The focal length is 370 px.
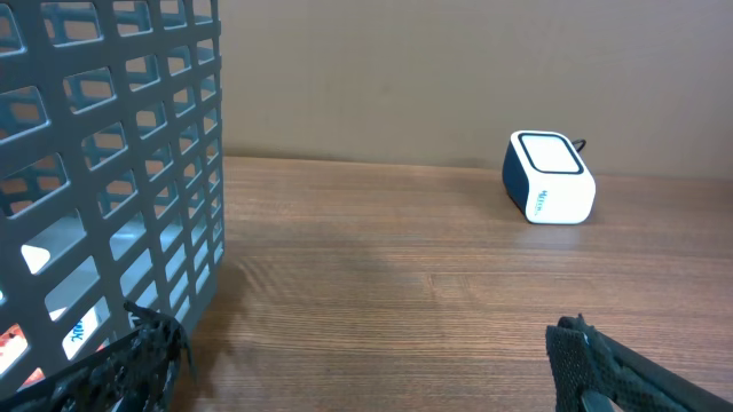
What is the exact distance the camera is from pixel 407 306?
345 mm

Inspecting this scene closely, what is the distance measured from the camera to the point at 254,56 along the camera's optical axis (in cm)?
55.0

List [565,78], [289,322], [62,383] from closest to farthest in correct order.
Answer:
[62,383], [289,322], [565,78]

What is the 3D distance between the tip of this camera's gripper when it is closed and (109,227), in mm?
132

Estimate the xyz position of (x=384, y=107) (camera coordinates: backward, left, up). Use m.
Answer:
(-0.590, -0.027, 0.159)

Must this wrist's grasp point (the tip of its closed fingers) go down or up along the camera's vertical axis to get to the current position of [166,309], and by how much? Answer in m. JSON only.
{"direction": "down", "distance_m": 0.032}

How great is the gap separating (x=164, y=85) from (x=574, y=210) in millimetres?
474

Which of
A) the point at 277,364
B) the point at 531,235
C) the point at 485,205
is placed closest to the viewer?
the point at 277,364

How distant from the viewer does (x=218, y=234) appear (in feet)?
1.11

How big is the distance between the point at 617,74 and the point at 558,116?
10.0cm

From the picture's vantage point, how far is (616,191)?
58.7cm

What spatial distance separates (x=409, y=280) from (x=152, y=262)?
0.24 meters

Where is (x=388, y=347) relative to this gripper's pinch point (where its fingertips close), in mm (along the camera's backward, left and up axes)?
(-209, -19, -81)

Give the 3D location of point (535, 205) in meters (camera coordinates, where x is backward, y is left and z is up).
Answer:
(-0.471, -0.214, 0.002)

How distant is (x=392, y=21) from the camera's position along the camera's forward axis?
0.53m

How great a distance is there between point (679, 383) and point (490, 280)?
33.3 centimetres

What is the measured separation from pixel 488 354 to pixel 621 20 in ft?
1.70

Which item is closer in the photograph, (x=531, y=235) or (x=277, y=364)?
(x=277, y=364)

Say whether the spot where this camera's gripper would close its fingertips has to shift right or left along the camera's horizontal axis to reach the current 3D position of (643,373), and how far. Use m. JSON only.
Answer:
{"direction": "right", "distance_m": 0.050}

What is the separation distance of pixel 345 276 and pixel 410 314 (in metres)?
0.08

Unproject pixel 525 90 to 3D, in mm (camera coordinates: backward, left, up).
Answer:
(-577, -246, 181)

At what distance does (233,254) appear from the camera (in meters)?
0.40

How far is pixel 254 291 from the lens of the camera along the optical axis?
1.148 ft

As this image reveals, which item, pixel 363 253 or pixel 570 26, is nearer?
pixel 363 253

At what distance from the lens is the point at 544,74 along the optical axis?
1.851ft

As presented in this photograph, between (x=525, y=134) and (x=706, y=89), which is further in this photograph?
(x=706, y=89)

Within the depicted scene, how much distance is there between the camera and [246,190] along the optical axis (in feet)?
1.70
